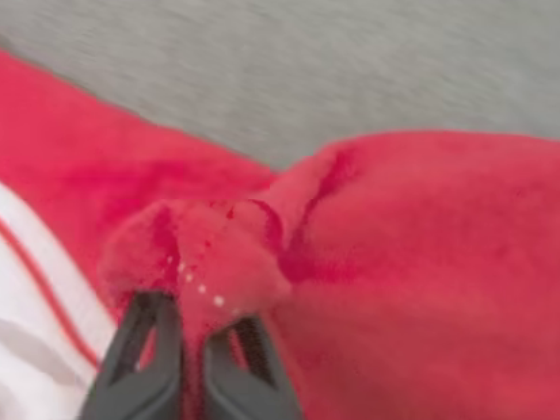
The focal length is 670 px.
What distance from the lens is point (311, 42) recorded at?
0.24m

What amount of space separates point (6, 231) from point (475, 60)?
170 millimetres

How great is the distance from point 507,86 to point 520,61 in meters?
0.01

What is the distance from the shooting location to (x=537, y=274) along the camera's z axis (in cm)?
19.0

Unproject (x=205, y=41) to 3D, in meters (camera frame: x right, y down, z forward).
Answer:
(-0.027, -0.061, 0.241)

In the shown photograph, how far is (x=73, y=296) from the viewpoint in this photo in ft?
0.62

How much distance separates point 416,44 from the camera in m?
0.25

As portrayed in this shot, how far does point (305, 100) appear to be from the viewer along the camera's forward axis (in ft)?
0.77

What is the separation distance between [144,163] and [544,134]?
133 mm

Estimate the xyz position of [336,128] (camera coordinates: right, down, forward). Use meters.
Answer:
(0.019, -0.028, 0.231)

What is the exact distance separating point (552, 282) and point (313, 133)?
86 mm

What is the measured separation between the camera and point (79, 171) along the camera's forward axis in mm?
205

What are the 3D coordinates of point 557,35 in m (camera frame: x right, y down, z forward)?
(0.097, -0.062, 0.252)

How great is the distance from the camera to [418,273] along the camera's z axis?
0.18m

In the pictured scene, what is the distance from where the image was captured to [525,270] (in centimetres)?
18.9

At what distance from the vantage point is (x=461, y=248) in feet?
0.61

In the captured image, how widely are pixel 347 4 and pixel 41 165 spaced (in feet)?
0.41

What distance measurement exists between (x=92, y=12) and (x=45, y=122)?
2.09 inches
